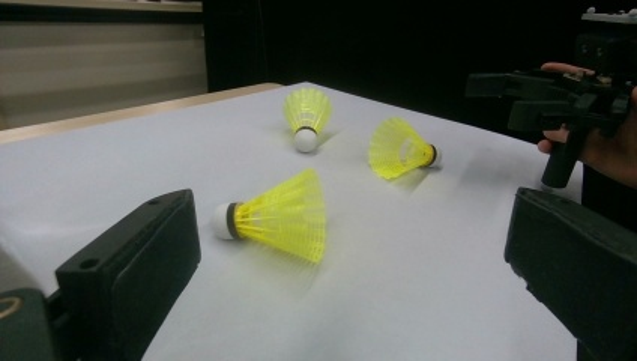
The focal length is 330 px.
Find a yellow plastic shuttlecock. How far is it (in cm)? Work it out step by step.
Position in the image: (401, 152)
Opposite edges: (378, 174), (418, 135)
Size in pixels = sqrt((418 - 378)^2 + (174 - 135)^2) = 56 px
True size: about 5.8 cm
Depth = focal length * true size / size in pixels = 330 * 5.8 / 56 = 34.2 cm
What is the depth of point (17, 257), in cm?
20.4
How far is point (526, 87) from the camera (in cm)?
32.5
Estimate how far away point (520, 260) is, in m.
0.085
